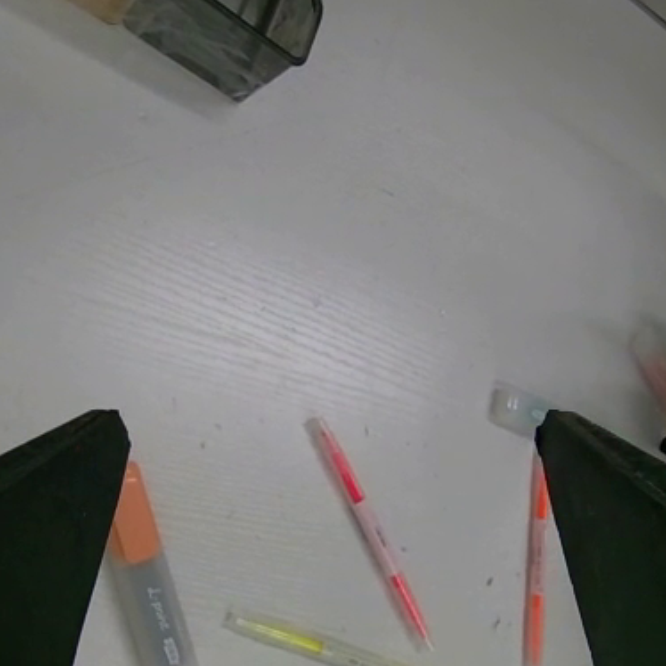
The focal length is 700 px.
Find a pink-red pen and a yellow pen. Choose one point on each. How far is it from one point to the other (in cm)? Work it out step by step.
Pink-red pen: at (373, 529), depth ~ 39.3 cm
Yellow pen: at (269, 631), depth ~ 36.2 cm
Difference in the image plane ~ 7.1 cm
Depth difference = 39.3 - 36.2 = 3.1 cm
Total distance = sqrt(difference in the image plane**2 + depth difference**2) = sqrt(7.1**2 + 3.1**2) = 7.7 cm
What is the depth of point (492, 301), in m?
0.468
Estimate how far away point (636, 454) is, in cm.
11.3
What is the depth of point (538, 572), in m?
0.461
